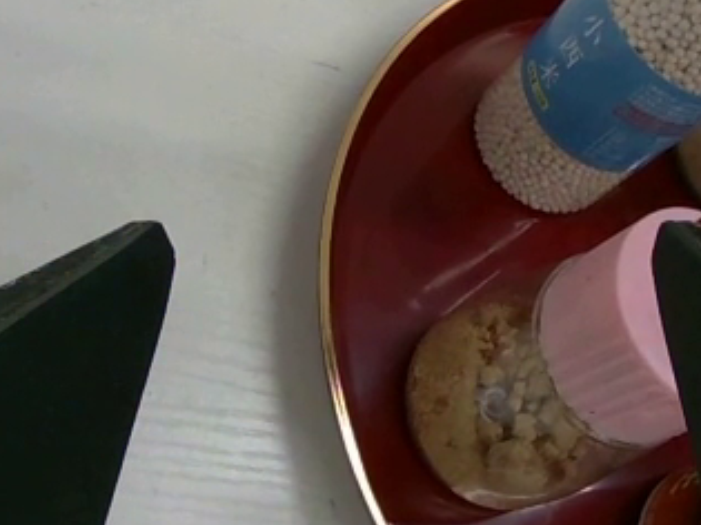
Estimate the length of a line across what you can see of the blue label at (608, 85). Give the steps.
Physical span ≈ 5.5 cm
Edges: (550, 18), (663, 150)
Span in the image = √((663 - 550)² + (150 - 18)²) = 174 px
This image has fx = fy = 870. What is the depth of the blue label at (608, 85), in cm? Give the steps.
Depth = focal length · physical span / span in the image = 870 · 5.5 / 174 = 27.5 cm
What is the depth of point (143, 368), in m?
0.140
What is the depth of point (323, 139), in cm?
30.0
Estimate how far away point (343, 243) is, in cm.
27.8
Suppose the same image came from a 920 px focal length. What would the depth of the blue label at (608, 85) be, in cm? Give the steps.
Depth = focal length · physical span / span in the image = 920 · 5.5 / 174 = 29.1 cm
